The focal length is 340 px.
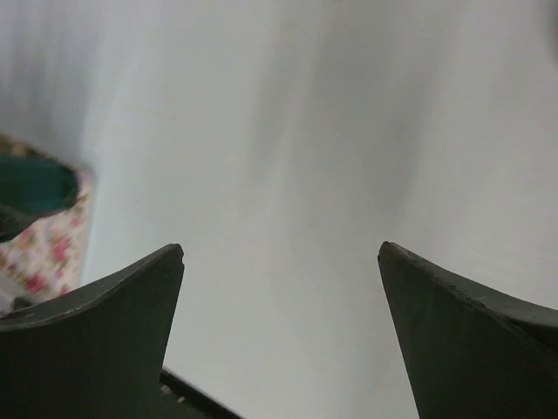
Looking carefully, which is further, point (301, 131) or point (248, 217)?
point (248, 217)

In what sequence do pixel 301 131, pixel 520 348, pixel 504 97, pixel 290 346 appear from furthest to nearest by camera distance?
1. pixel 290 346
2. pixel 301 131
3. pixel 504 97
4. pixel 520 348

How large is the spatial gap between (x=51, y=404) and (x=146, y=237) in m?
0.37

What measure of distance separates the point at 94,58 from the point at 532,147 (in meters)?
0.48

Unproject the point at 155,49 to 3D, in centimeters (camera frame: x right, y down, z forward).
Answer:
(-14.6, -18.6, 38.7)

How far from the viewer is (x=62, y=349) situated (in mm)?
69

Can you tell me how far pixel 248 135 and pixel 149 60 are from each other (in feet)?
0.52

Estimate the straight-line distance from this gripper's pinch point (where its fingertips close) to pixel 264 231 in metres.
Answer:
0.21

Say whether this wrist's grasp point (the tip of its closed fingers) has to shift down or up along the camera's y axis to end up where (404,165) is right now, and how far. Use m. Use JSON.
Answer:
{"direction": "up", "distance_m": 0.057}

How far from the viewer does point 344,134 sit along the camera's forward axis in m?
0.32

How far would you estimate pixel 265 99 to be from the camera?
13.47 inches

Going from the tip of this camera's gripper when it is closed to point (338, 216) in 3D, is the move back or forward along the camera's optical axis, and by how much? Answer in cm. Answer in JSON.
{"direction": "forward", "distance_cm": 17.7}

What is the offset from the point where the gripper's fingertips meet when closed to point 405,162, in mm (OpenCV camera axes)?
(109, -60, 148)

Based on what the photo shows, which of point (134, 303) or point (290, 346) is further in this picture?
point (290, 346)

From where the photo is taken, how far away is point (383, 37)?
0.964 ft

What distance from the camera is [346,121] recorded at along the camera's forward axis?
0.31 metres

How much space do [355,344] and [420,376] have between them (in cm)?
24.2

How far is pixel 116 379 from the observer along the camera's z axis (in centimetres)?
9.1

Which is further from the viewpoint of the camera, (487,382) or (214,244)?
(214,244)

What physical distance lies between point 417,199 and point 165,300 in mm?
239

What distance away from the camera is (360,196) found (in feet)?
1.04

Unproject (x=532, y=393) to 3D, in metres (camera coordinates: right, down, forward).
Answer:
(0.046, 0.033, 0.062)

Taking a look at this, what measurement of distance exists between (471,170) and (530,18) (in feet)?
0.39

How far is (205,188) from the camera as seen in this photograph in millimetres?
381

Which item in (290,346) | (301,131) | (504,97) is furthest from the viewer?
(290,346)

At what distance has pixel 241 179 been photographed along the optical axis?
362mm

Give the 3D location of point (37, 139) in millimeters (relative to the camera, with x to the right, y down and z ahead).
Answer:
(-350, -103, 481)
